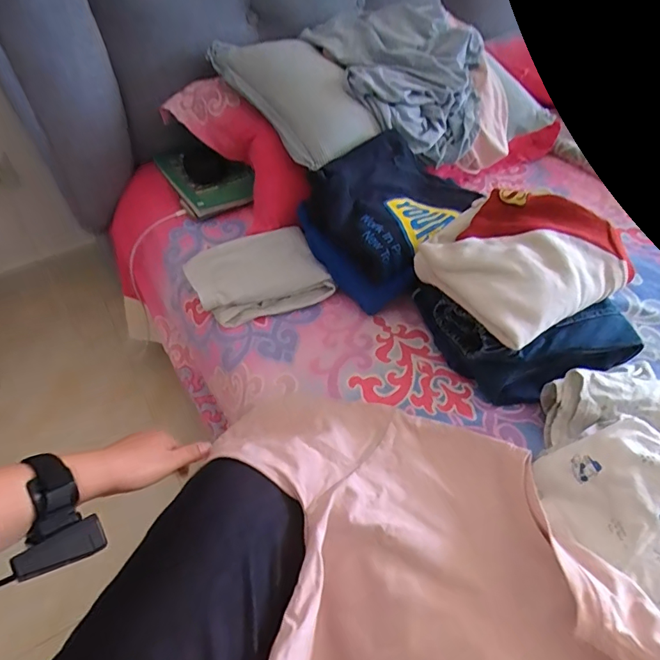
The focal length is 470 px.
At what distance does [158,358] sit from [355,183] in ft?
2.179

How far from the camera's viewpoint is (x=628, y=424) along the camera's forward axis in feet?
1.591

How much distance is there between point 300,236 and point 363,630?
1.735 ft

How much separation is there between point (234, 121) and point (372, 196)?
0.296 m

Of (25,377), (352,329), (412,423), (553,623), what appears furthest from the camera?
(25,377)

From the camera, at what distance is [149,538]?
464mm

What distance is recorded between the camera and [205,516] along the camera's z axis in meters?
0.456

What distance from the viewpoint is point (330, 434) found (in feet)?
1.747

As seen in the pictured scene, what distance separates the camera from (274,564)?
0.436m

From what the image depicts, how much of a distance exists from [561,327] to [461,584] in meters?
0.314

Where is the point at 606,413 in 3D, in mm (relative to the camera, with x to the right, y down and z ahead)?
(308, 93, 529)

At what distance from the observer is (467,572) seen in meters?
0.439

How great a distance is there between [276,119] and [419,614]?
0.637m

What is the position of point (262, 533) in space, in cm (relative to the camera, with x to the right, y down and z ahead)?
(-6.2, 18.7, 43.6)

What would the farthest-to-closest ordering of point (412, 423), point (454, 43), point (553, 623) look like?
1. point (454, 43)
2. point (412, 423)
3. point (553, 623)

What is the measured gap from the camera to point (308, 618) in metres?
0.417

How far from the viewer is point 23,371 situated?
118.2cm

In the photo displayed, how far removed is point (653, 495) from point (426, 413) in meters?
0.232

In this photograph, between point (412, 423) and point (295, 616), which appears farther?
point (412, 423)

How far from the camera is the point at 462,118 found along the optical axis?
795 millimetres

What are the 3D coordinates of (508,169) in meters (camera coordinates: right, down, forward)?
(0.348, -0.313, 0.927)

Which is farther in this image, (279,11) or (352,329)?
(279,11)

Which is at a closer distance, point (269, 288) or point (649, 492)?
point (649, 492)
